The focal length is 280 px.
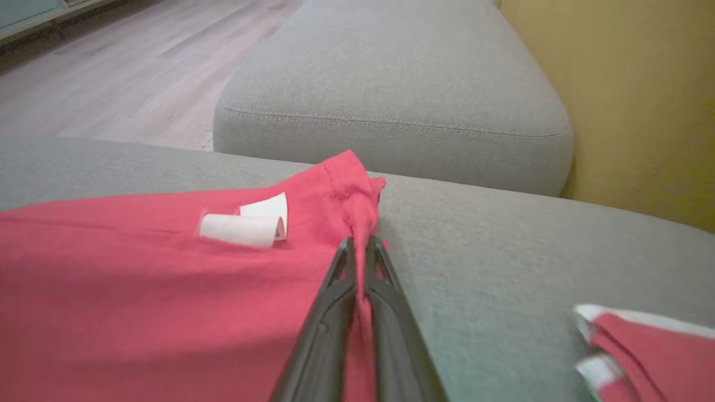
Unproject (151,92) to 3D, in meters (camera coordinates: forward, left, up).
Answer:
(1.106, 0.853, 0.541)

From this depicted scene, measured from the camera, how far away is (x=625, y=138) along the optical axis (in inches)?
12.72

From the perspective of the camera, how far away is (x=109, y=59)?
1.351 meters

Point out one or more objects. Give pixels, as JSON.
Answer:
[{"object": "curled white label", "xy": [245, 226]}]

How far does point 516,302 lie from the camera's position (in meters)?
0.161

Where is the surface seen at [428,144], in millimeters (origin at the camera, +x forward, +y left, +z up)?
(365, -94, 104)

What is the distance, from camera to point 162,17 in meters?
1.785

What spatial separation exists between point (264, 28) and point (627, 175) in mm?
1897

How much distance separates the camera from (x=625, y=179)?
0.328 meters

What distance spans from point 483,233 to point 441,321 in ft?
0.269

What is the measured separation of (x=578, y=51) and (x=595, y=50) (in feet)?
0.178

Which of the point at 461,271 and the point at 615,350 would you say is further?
the point at 461,271

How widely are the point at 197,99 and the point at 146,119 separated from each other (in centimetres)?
19.8

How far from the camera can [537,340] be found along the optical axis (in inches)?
5.75

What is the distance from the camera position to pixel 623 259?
0.192 metres

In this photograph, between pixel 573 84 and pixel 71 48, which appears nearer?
pixel 573 84

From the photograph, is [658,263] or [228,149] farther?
[228,149]

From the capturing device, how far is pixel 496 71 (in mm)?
416
